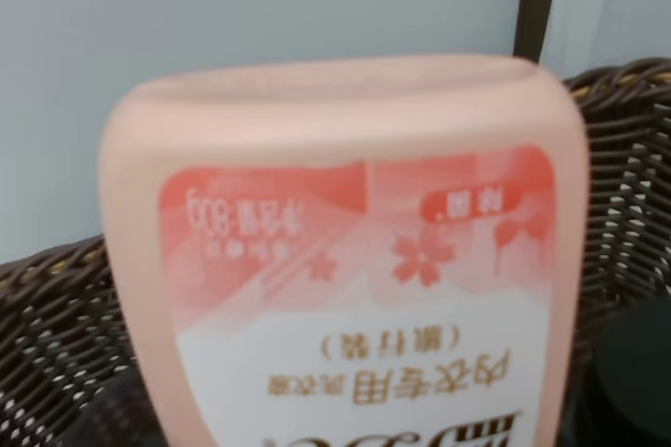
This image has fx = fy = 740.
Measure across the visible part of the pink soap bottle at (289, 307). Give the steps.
True size ≈ 5.1 cm
Opposite edges: (123, 307), (575, 307)
Size in pixels = 575 − 123 = 452 px
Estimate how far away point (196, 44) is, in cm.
29.4
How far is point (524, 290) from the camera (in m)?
0.078
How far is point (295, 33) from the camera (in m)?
0.303
